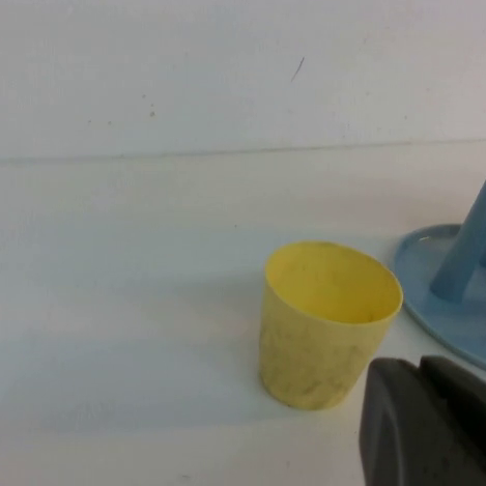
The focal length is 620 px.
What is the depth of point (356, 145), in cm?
71.5
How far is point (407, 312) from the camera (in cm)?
48.3
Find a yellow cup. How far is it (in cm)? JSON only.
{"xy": [329, 321], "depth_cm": 33.7}
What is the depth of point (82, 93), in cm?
61.0
